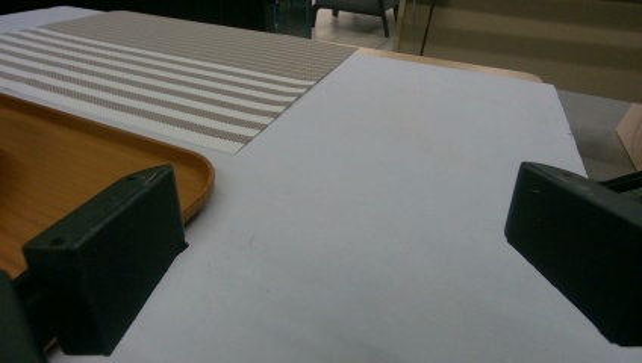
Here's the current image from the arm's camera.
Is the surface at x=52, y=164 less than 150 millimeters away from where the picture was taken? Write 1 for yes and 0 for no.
0

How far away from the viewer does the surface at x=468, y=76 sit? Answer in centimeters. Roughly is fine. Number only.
38

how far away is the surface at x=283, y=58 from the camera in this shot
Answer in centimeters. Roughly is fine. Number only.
41

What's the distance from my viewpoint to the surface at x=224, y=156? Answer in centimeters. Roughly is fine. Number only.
23

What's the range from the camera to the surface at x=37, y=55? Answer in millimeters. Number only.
386

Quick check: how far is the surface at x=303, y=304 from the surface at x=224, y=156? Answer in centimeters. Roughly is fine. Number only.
13

